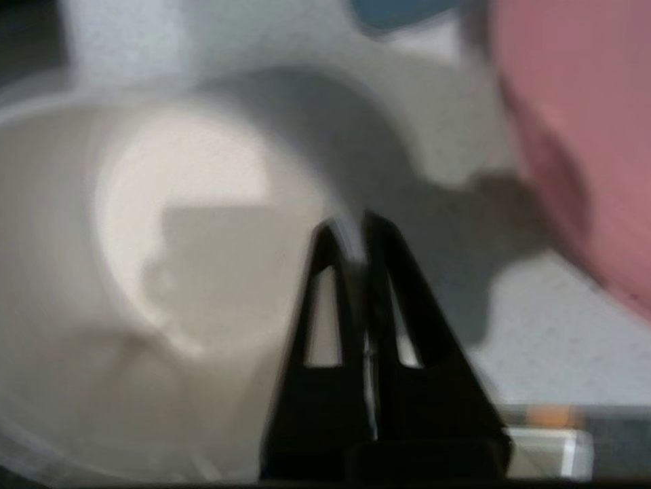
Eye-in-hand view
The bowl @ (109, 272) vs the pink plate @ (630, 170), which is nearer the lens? The pink plate.
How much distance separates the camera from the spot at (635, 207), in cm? Roughly 14.3 cm.
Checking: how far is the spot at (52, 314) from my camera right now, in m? Roughly 0.159 m.
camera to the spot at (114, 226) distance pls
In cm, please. Roughly 16.1 cm.
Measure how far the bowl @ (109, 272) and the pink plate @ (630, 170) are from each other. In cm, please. Roughly 18.5 cm.
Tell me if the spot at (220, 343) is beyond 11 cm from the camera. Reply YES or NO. YES.
